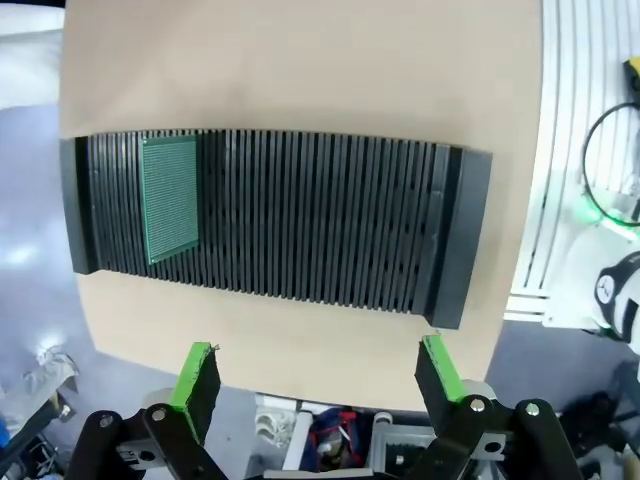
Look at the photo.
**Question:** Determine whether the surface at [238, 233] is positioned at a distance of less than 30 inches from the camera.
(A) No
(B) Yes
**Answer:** B

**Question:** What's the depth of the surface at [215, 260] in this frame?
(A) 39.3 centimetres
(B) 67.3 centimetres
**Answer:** A

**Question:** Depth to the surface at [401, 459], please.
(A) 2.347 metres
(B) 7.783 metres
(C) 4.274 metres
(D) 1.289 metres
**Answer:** D

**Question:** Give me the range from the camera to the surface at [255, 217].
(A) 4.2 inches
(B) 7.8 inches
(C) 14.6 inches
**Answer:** C

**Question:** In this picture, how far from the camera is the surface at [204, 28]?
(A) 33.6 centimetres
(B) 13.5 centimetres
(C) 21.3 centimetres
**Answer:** A

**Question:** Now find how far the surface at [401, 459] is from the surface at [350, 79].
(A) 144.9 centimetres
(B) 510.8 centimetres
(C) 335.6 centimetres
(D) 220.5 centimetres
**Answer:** A

